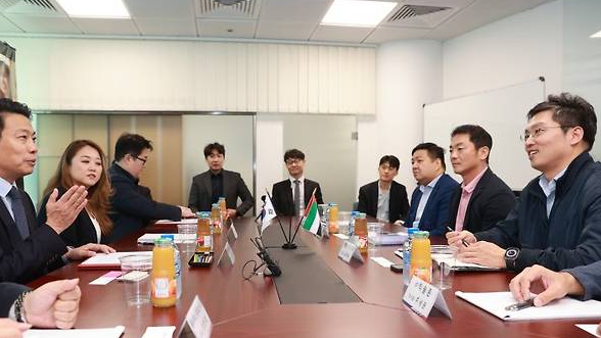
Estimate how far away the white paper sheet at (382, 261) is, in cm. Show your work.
Opposite edges: (370, 257), (389, 267)
Physical size ≈ 9.6 cm
Size in the image = sqrt((389 - 370)^2 + (267 - 257)^2) = 21 px
Focal length ≈ 440 px
Depth = focal length * physical size / size in the image = 440 * 9.6 / 21 = 201.1 cm
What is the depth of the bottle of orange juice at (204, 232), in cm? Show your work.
Opposite edges: (206, 212), (204, 252)
Physical size ≈ 19.0 cm
Size in the image = sqrt((206 - 204)^2 + (252 - 212)^2) = 40 px
Depth = focal length * physical size / size in the image = 440 * 19.0 / 40 = 209.0 cm
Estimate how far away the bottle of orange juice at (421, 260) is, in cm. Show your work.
Opposite edges: (421, 231), (421, 279)
Physical size ≈ 15.0 cm
Size in the image = 279 - 231 = 48 px
Depth = focal length * physical size / size in the image = 440 * 15.0 / 48 = 137.5 cm
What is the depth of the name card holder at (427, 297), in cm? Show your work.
Opposite edges: (403, 292), (451, 316)
Physical size ≈ 15.3 cm
Size in the image = sqrt((451 - 403)^2 + (316 - 292)^2) = 54 px
Depth = focal length * physical size / size in the image = 440 * 15.3 / 54 = 124.7 cm
